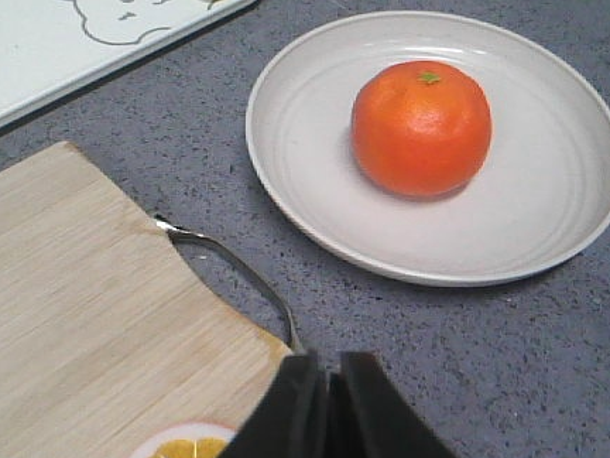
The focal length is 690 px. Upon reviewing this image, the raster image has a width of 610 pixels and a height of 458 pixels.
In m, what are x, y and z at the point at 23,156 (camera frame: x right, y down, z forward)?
(-0.148, -0.038, 0.373)

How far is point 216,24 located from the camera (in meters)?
0.454

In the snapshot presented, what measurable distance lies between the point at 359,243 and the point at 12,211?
16.5 cm

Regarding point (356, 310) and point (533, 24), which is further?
point (533, 24)

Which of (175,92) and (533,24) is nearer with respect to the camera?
(175,92)

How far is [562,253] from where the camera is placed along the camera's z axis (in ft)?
1.063

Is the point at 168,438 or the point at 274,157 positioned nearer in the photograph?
the point at 168,438

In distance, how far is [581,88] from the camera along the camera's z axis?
0.393m

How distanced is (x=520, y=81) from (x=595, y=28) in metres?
0.100

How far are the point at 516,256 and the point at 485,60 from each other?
0.473 ft

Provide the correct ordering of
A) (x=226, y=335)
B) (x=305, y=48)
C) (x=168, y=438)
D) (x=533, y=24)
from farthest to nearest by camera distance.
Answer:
1. (x=533, y=24)
2. (x=305, y=48)
3. (x=226, y=335)
4. (x=168, y=438)

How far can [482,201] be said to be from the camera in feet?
1.217

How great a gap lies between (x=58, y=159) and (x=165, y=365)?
130mm

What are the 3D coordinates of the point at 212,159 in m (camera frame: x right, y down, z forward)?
(-0.050, -0.038, 0.381)

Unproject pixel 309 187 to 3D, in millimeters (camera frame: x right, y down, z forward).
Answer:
(3, -22, 369)

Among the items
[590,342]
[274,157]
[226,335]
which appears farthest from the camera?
[274,157]

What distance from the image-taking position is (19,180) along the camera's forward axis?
0.341 metres

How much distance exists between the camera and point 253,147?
1.135ft

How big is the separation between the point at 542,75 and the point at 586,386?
193 mm

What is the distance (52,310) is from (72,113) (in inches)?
5.53

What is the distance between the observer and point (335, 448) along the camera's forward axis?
11.3 centimetres

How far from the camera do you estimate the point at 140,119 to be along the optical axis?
15.58 inches

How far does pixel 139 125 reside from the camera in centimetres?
39.3
